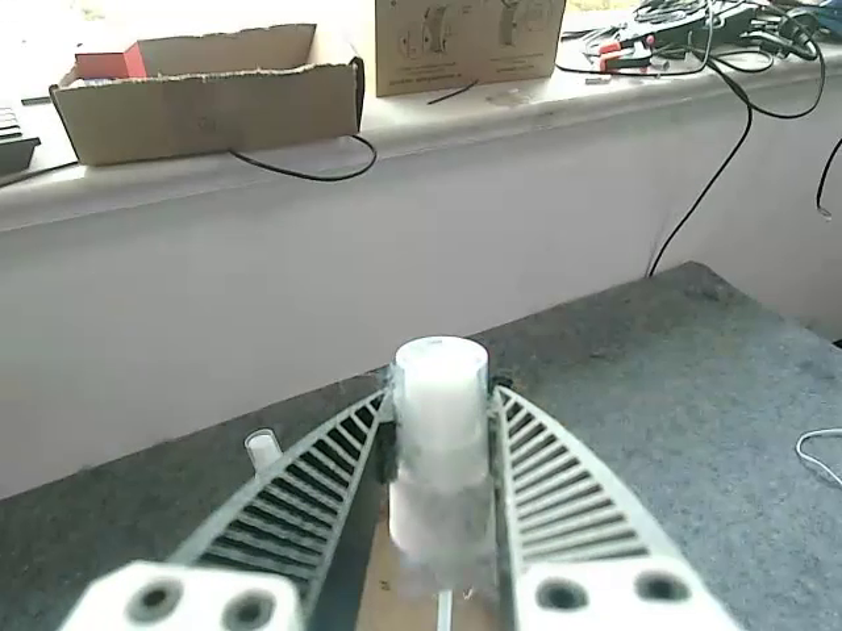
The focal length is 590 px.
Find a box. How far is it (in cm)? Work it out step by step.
Position in the image: (284, 84)
Edge pixels: (58, 110), (364, 76)
Span in the image = sqrt((364 - 58)**2 + (110 - 76)**2) = 308 px
True span ~ 18.1 cm
Depth = focal length * true span / span in the image = 590 * 18.1 / 308 = 34.7 cm
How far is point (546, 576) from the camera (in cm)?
7.6
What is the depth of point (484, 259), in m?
0.613
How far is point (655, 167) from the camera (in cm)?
66.2
